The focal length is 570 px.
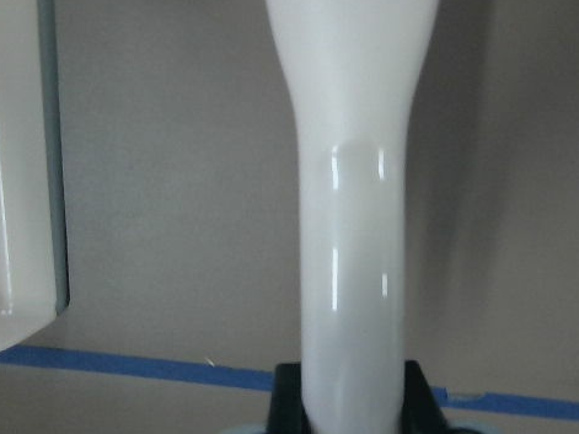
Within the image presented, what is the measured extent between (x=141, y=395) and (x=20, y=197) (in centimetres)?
9.9

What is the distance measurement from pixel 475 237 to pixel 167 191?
0.397 feet

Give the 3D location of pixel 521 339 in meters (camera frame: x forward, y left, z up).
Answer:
(0.238, -0.097, -0.051)

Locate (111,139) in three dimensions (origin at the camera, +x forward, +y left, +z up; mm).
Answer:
(215, 67, 29)

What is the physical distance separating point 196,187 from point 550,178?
5.31 inches

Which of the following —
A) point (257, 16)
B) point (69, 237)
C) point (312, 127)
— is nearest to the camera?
point (312, 127)

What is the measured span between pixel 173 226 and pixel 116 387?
81 millimetres

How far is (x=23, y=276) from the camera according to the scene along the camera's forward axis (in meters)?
0.235

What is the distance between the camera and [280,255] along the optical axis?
9.02 inches

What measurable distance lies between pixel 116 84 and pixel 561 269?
0.186 meters

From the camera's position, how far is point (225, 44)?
0.201 meters

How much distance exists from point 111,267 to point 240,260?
53mm

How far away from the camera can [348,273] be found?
5.01 inches

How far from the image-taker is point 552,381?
9.61 inches

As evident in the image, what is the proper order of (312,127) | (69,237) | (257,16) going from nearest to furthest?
(312,127)
(257,16)
(69,237)

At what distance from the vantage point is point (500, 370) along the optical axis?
243mm

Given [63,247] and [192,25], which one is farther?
[63,247]

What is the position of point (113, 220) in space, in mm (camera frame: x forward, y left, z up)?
(227, 69, -1)

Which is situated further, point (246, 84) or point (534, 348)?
point (534, 348)

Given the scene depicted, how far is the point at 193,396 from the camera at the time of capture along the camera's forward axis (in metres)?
0.254

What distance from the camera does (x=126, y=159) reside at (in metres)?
0.218

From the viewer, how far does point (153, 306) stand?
0.239m
